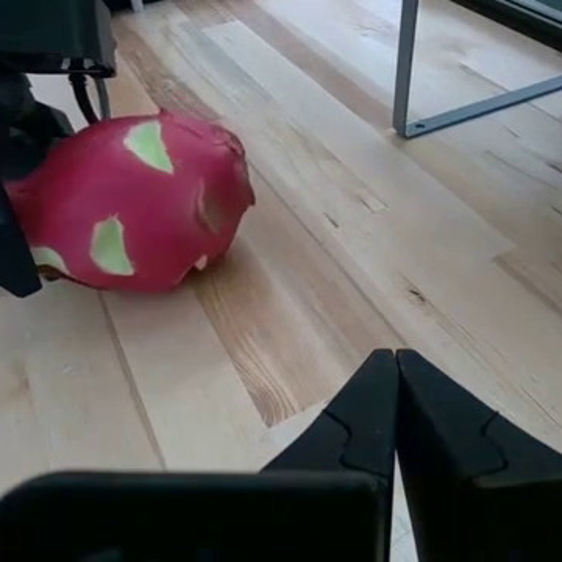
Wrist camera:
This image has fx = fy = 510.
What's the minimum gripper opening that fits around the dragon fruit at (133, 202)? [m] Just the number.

0.107

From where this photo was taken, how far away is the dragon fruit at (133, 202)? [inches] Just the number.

9.0

